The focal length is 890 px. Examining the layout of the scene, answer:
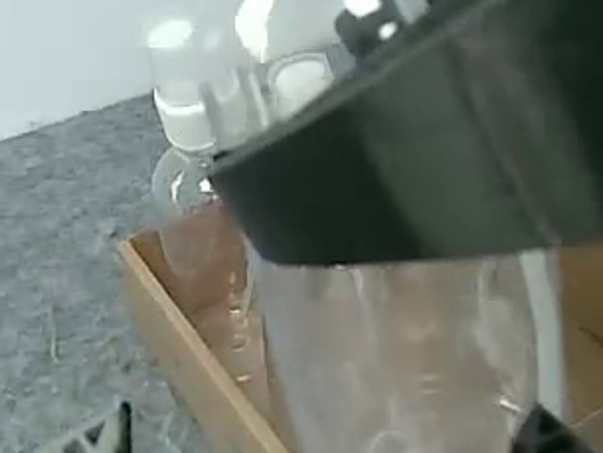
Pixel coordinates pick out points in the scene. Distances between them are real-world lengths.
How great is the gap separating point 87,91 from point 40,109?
26mm

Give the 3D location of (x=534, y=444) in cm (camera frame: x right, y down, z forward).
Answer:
(2.8, 2.6, 11.0)

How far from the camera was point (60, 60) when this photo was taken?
1.480 feet

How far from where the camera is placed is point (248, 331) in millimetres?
323

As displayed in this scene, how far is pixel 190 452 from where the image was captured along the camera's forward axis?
287 millimetres

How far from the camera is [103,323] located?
333 millimetres

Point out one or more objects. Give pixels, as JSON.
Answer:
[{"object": "held bottle", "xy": [408, 390]}]

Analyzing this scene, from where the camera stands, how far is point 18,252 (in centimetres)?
36.9

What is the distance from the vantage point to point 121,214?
1.254 ft

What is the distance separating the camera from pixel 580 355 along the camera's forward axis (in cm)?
31.4

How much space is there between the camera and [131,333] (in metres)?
0.328

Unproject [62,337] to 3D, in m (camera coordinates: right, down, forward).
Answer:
(-0.090, 0.042, 0.329)

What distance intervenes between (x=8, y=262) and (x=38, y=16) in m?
0.137
